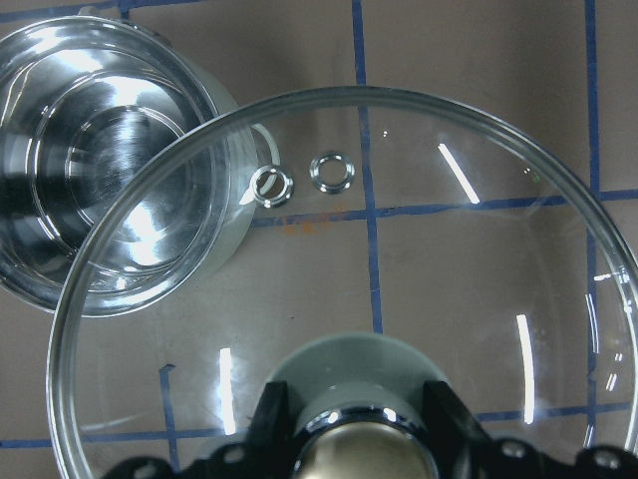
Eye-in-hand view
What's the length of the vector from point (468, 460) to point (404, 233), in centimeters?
approx. 39.7 cm
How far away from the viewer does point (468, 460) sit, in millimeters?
approx. 106 mm
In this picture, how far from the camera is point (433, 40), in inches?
approx. 18.6 in
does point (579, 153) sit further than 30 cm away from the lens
yes
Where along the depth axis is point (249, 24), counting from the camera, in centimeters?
approx. 47.6 cm
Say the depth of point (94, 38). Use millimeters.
approx. 369 mm
